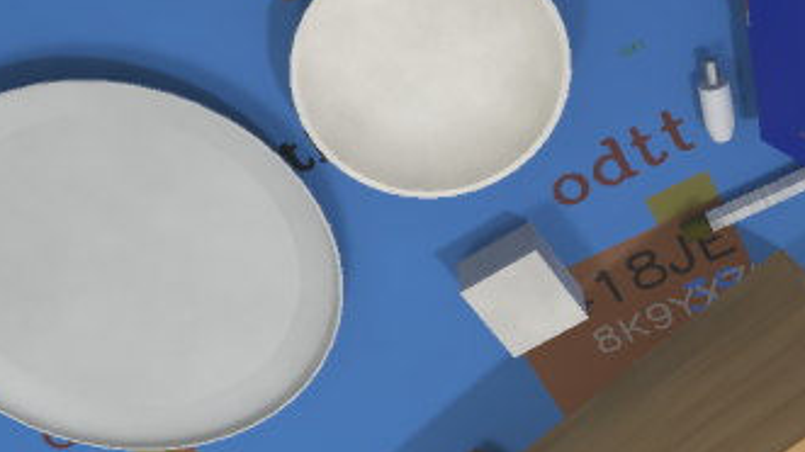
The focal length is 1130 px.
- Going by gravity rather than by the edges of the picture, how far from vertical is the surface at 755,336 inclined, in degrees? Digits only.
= 0
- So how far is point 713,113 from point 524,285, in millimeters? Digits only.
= 105
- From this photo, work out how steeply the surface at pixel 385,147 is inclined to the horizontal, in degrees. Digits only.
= 37
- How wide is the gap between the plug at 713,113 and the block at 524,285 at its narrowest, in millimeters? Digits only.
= 83
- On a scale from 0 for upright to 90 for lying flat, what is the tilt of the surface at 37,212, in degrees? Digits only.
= 90
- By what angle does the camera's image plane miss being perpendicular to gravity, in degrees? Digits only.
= 33
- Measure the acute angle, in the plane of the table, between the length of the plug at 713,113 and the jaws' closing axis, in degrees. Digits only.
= 71
